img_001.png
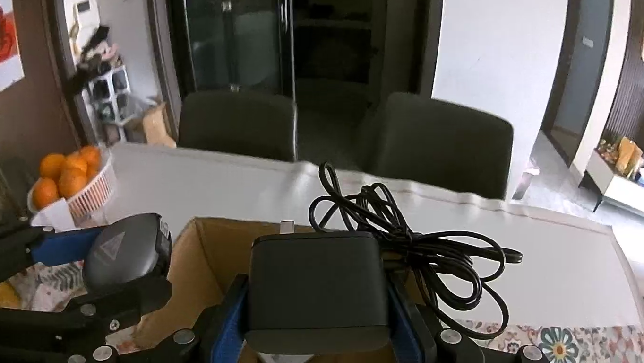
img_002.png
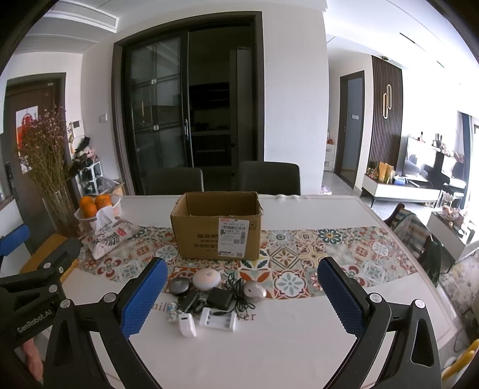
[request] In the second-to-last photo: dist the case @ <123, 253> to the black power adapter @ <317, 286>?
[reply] 99 mm
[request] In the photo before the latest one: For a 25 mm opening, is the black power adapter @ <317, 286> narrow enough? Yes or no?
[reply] no
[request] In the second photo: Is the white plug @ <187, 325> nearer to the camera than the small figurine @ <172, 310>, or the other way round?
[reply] the white plug
